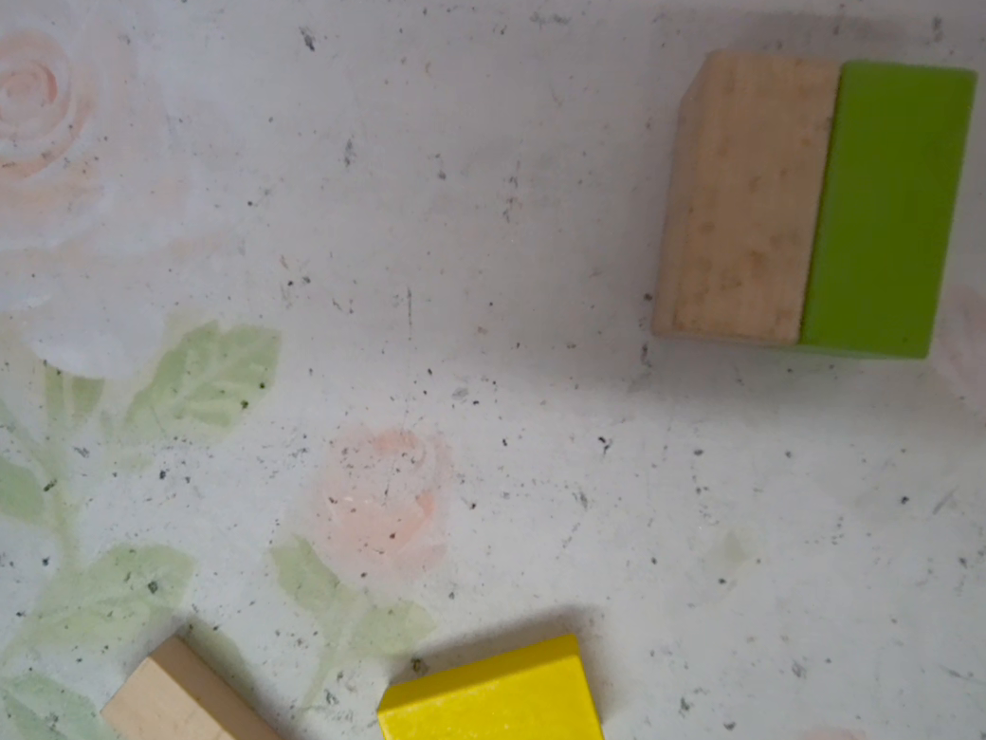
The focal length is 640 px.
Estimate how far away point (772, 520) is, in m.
0.18
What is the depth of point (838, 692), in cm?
18.7
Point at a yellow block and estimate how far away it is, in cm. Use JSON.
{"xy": [489, 723], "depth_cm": 17.9}
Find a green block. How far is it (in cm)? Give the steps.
Position in the image: (901, 106)
Opposite edges: (821, 199), (951, 220)
Size in pixels = sqrt((951 - 821)^2 + (220 - 199)^2) = 132 px
True size: about 2.9 cm
Depth = focal length * true size / size in pixels = 640 * 2.9 / 132 = 14.1 cm
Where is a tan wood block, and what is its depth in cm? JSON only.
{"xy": [755, 115], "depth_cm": 14.4}
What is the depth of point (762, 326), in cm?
14.9
